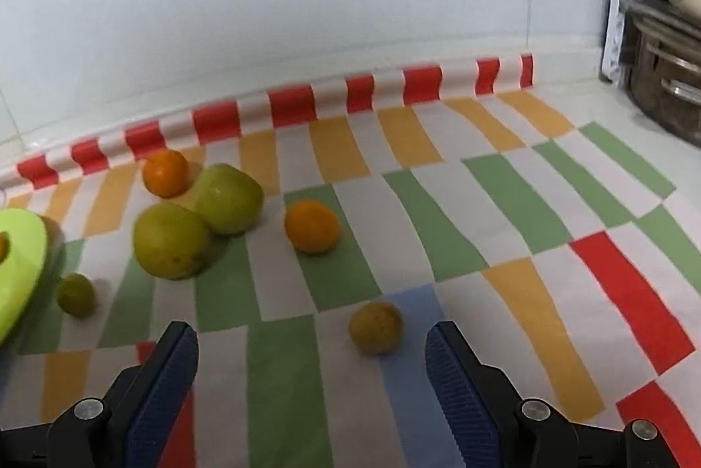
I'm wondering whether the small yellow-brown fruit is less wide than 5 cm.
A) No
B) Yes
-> B)
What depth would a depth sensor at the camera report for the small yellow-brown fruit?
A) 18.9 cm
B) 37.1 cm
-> A)
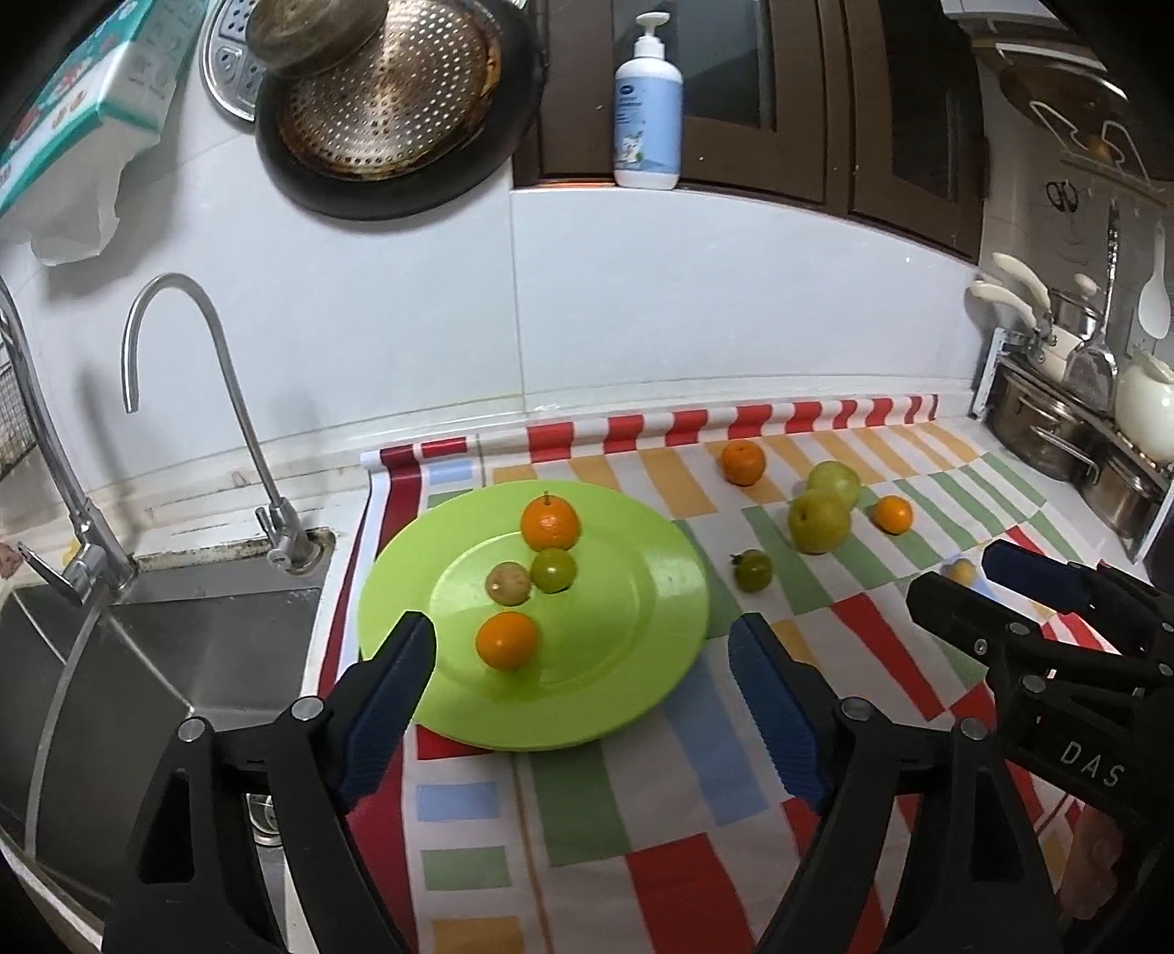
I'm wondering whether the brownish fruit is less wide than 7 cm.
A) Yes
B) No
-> A)
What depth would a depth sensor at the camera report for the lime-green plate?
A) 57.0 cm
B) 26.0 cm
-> B)
